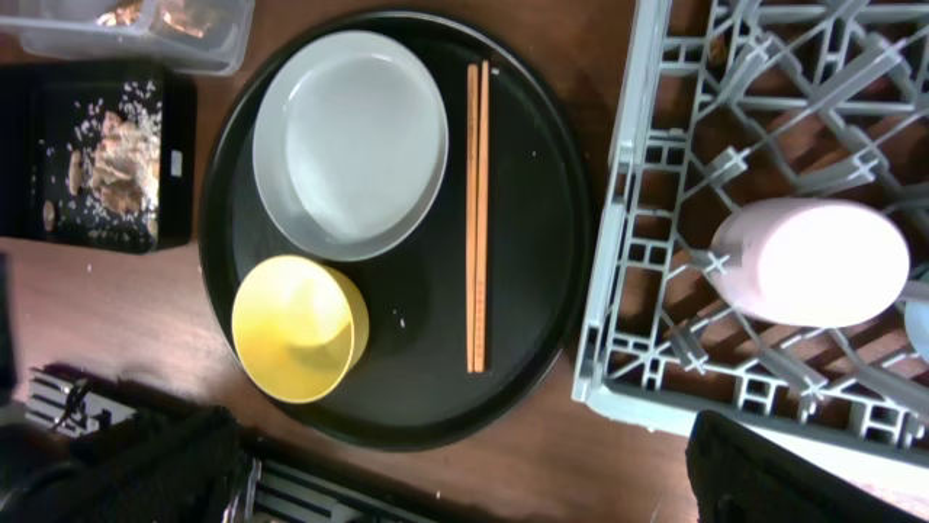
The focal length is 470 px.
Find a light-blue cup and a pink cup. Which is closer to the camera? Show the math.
Light-blue cup: pixel (918, 327), depth ≈ 26.3 cm
Pink cup: pixel (813, 262), depth ≈ 21.4 cm
Compare the depths: 21.4 < 26.3
Answer: pink cup
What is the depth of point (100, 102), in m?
0.510
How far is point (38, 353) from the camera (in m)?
0.566
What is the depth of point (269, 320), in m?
0.419
